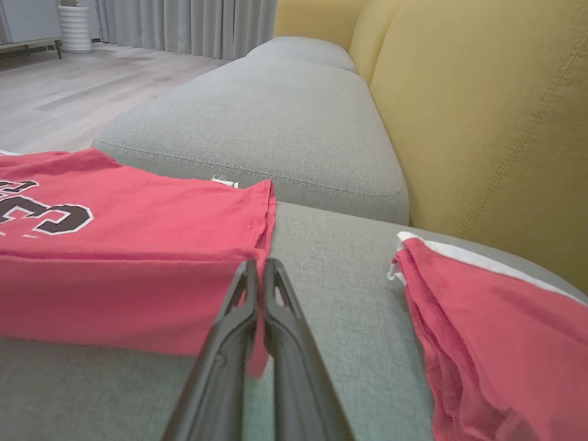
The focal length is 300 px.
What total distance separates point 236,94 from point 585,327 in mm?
658

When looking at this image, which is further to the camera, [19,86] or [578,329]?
[19,86]

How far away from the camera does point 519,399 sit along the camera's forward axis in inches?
5.24

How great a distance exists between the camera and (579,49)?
34.3 centimetres

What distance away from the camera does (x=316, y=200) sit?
0.460 m

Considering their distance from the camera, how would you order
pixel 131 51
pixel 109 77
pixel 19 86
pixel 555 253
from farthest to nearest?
pixel 131 51, pixel 109 77, pixel 19 86, pixel 555 253

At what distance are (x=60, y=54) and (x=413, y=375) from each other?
10.580 ft

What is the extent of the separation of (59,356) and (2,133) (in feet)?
4.989

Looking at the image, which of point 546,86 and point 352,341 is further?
point 546,86

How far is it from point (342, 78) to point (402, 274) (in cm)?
102.8

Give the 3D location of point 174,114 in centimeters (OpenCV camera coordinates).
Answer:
(-21.4, -19.0, 53.4)

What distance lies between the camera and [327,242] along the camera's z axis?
267 millimetres

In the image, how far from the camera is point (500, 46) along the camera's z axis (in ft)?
1.466

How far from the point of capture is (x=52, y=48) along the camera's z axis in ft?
8.060

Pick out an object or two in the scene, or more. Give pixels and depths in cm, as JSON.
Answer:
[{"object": "yellow backrest", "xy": [508, 123], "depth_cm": 40.6}]

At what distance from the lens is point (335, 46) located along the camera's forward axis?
2.035 meters

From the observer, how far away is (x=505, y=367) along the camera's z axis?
145mm

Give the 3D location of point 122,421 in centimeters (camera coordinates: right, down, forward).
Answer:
(-7.6, 9.0, 11.9)
